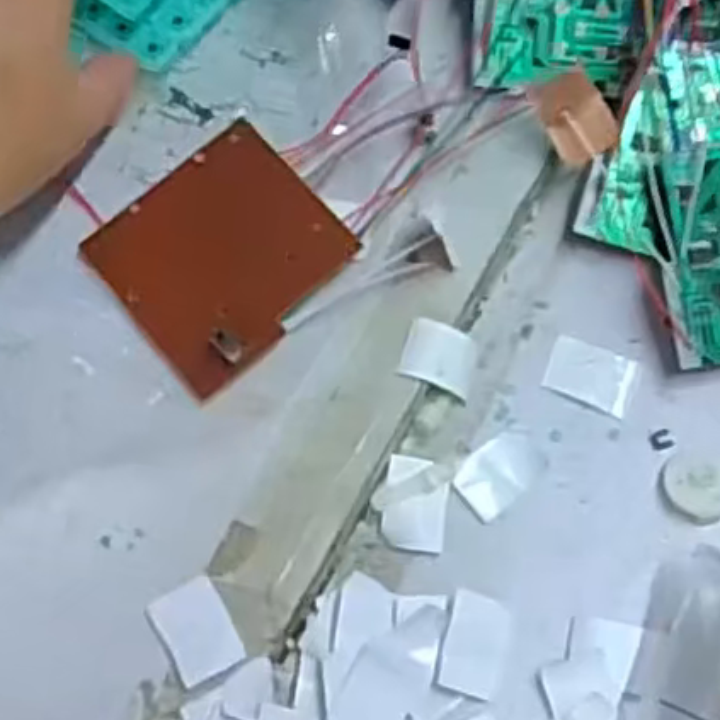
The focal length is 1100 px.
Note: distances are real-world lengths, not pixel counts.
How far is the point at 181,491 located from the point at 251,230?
3.51 inches

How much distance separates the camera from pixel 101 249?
0.375m

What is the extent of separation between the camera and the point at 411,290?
363 millimetres

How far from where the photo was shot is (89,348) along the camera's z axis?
0.362 metres

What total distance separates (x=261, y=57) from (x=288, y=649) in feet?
0.701

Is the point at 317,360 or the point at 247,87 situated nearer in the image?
the point at 317,360

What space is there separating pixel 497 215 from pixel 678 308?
70 millimetres

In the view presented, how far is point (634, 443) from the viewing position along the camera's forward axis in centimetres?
35.2

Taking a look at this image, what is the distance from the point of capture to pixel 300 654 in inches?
13.00

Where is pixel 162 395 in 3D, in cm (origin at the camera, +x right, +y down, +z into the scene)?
(-6.4, 1.2, 35.5)

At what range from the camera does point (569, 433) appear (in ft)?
1.164

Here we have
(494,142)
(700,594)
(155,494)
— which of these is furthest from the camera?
(494,142)

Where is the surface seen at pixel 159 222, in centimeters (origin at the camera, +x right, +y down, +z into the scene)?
(-6.8, -4.7, 37.4)

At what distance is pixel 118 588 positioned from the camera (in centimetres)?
33.4

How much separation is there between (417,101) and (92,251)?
122 mm

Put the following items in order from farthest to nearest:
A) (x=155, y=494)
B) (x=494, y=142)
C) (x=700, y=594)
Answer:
1. (x=494, y=142)
2. (x=155, y=494)
3. (x=700, y=594)

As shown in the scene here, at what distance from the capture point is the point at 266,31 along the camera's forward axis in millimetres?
410

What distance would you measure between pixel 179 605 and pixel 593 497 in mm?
133

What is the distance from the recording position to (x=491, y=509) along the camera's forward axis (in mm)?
345

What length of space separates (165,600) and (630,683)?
14.1cm

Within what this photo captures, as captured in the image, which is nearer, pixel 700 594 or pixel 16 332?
pixel 700 594

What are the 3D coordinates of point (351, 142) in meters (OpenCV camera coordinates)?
(-0.003, -0.075, 0.381)
